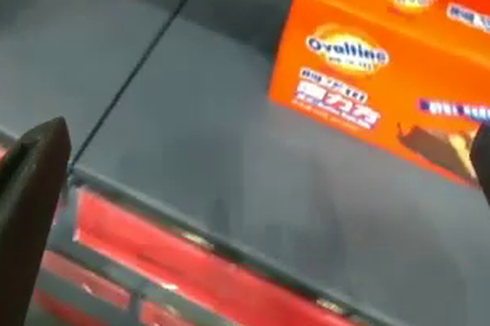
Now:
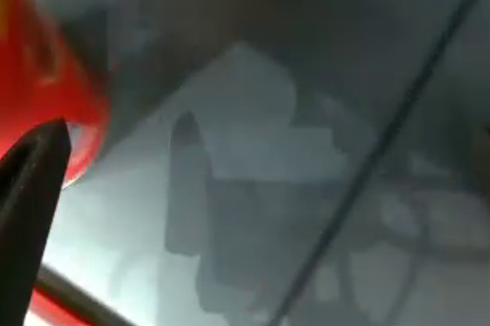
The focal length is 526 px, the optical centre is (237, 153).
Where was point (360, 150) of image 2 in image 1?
[162, 29]
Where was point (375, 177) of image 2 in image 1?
[172, 44]
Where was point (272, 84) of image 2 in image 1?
out of view
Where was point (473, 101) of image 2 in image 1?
out of view
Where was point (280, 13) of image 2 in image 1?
out of view
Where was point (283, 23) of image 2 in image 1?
out of view
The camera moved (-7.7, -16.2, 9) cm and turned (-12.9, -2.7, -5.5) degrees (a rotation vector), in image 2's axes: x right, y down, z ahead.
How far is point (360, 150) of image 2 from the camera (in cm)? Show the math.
Match in image 1: (162, 29)
Lens distortion: small
Without the rotation = (162, 29) rotated by (12.9, 2.7, 5.5) degrees = (201, -110)
Parallax in y = -110 - 150 = -260 px
Pixels from centre = -110 - 153 = -263 px
Depth = (focal length * move down - pixels from centre * move ahead) / parallax = (526 * (-16.2) - (-263) * 9) / (-260) = (-8521.2 - (-2367)) / (-260) = -6154.2 / (-260) = 23.7 cm
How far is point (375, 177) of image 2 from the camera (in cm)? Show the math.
Match in image 1: (172, 44)
Lens distortion: small
Without the rotation = (172, 44) rotated by (12.9, 2.7, 5.5) degrees = (211, -92)
Parallax in y = -92 - 177 = -269 px
Pixels from centre = -92 - 153 = -245 px
Depth = (focal length * move down - pixels from centre * move ahead) / parallax = (526 * (-16.2) - (-245) * 9) / (-269) = (-8521.2 - (-2205)) / (-269) = -6316.2 / (-269) = 23.5 cm
